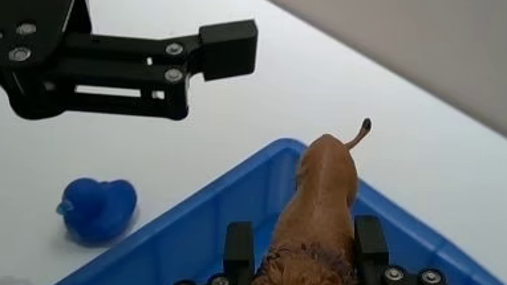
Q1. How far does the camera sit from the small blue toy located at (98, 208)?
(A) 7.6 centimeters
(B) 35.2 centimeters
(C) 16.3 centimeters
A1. B

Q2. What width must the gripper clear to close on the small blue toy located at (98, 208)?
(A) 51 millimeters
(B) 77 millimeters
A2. A

